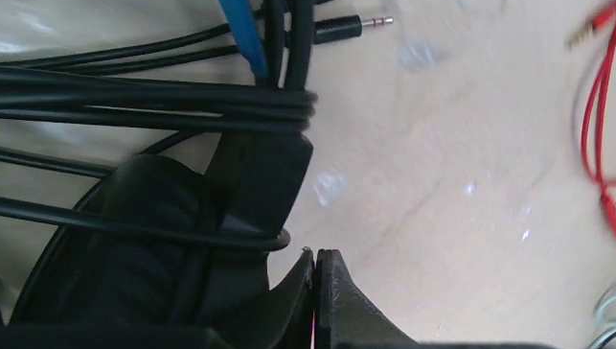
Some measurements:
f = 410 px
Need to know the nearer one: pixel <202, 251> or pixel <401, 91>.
Pixel <202, 251>.

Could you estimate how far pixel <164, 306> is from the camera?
4.6 in.

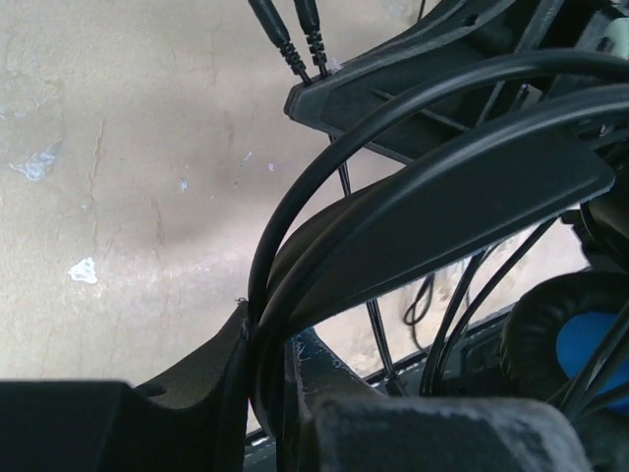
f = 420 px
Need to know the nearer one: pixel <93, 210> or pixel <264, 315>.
Pixel <264, 315>.

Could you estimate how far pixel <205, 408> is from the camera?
2.5 in.

